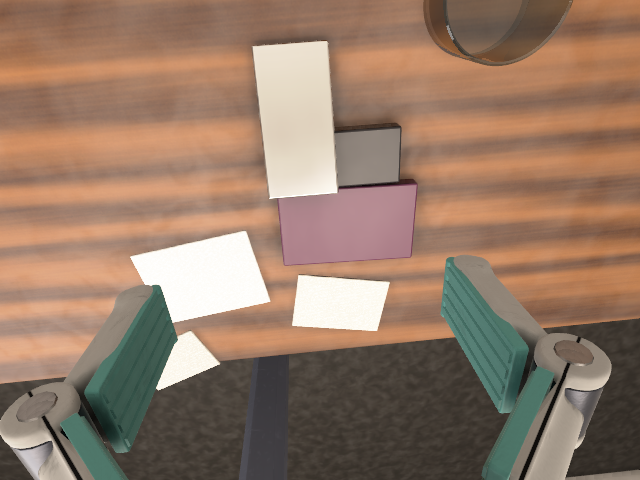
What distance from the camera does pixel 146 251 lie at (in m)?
0.379

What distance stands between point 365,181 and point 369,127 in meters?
0.047

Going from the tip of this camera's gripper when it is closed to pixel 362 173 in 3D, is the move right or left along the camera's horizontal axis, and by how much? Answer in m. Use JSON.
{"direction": "right", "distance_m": 0.042}

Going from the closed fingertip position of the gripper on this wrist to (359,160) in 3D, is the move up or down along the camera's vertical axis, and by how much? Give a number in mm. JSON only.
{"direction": "up", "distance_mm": 90}

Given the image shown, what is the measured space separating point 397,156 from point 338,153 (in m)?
0.052

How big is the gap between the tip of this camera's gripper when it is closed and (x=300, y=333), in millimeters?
320

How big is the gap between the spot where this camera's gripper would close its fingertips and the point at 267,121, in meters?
0.210

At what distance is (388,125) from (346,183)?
0.061 m

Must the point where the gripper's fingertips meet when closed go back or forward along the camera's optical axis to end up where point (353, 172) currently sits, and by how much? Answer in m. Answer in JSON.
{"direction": "forward", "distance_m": 0.200}

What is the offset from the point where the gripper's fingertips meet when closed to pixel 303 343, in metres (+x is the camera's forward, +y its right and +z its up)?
(0.315, -0.015, -0.102)

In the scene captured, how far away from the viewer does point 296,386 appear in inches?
60.49

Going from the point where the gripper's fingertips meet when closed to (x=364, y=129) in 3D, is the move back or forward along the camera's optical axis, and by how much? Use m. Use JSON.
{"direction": "forward", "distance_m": 0.184}

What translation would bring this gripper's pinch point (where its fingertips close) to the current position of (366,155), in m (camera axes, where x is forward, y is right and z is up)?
(0.194, 0.045, 0.094)

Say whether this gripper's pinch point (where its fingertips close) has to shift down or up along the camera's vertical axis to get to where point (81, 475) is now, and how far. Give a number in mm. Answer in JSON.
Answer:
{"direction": "down", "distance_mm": 24}

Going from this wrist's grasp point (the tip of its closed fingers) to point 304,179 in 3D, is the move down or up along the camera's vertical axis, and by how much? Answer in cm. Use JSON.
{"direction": "up", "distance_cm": 7.1}

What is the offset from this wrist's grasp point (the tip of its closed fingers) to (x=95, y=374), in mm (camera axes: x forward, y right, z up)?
(-41, -51, -13)

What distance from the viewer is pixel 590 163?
1.195 feet

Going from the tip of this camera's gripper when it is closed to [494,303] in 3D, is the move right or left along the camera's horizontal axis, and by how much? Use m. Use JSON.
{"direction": "right", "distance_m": 0.053}

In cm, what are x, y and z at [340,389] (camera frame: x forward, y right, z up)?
(156.0, 8.4, -61.4)

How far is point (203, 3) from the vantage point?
0.285 m
